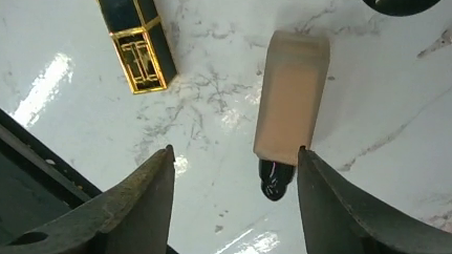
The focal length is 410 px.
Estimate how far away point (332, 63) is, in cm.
23.6
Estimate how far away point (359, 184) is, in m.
0.270
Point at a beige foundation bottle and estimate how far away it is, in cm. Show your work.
Location: (297, 60)
Opposite edges: (259, 112), (315, 121)
Size in the image = sqrt((315 - 259)^2 + (121 - 112)^2) = 57 px
Real size ≈ 3.0 cm
Depth = focal length * real size / size in the image = 410 * 3.0 / 57 = 21.6 cm
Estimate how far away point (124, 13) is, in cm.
22.2
